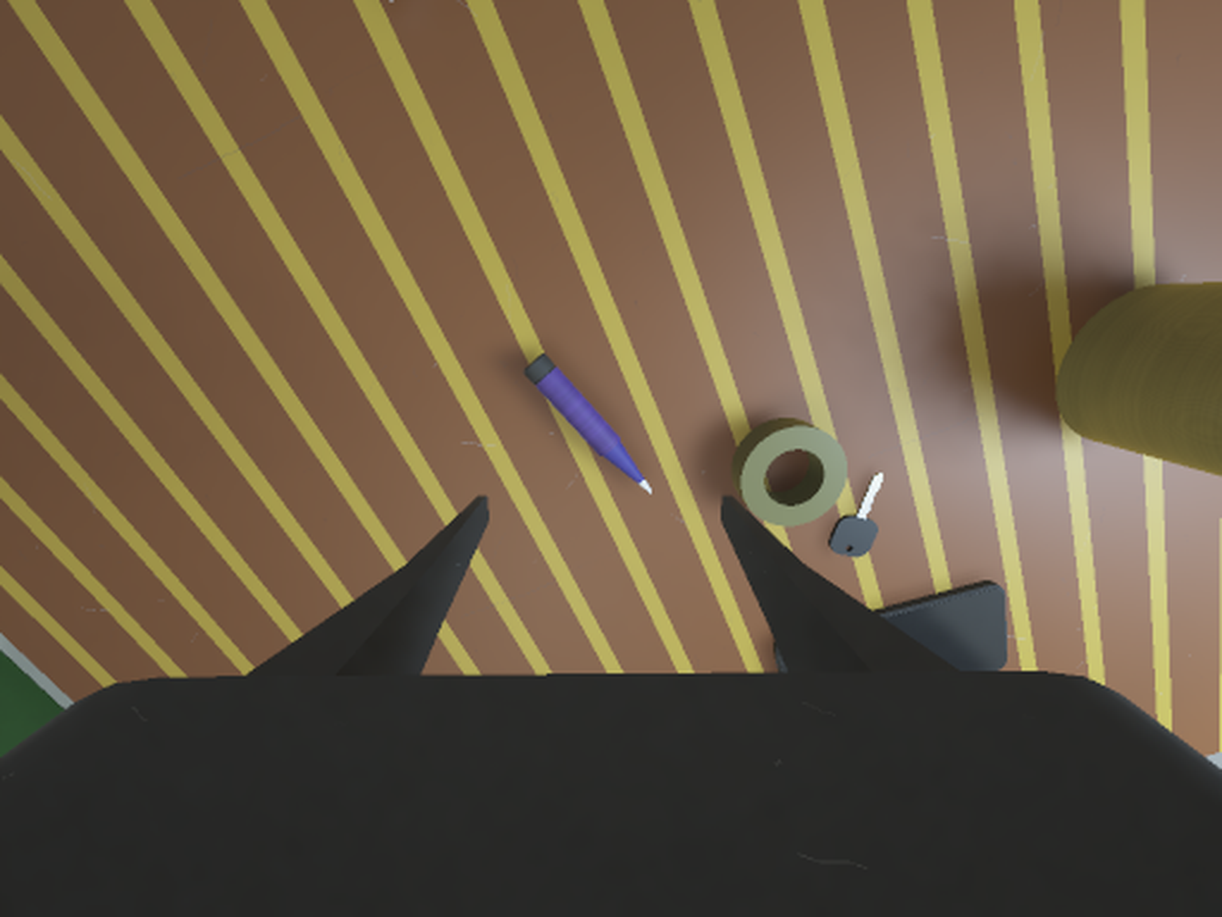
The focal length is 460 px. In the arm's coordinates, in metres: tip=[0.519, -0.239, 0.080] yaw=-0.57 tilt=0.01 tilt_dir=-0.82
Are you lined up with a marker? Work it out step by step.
Marker: pixel (581, 414)
Where the gripper would land: (602, 424)
Offset right in the image ≈ -0.010 m
Offset up in the image ≈ 0.006 m
Image right, in the arm's axes = (cos(yaw), sin(yaw)) = (cos(-0.57), sin(-0.57)) = (0.842, -0.540)
Image up, in the arm's axes = (-sin(yaw), cos(yaw)) = (0.540, 0.842)
Move = offset right × image right + offset up × image up = -0.010 × (0.842, -0.540) + 0.006 × (0.540, 0.842) = (-0.005, 0.010) m
New position = tip + move = (0.519, -0.239) + (-0.005, 0.010) = (0.514, -0.229) m
Distance to move = √((-0.005)² + 0.010²) = 0.011 m
Lined up (within 0.02 m)? 0.011 < 0.02, so yes
